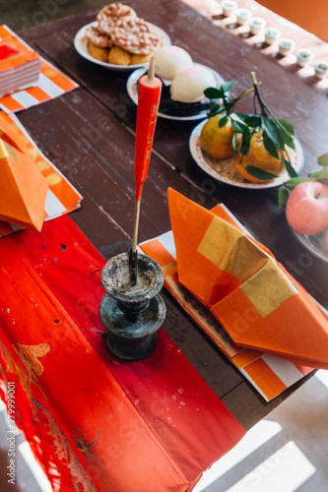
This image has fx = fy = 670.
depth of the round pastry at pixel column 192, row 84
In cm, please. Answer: 104.3 cm.
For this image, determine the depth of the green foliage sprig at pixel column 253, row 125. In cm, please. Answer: 90.6 cm.
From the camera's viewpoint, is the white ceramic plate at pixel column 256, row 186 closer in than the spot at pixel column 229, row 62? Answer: Yes.
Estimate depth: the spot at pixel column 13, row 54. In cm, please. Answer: 109.8 cm.
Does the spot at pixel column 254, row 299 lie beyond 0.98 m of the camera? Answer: No.
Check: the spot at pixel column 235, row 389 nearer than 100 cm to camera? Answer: Yes.
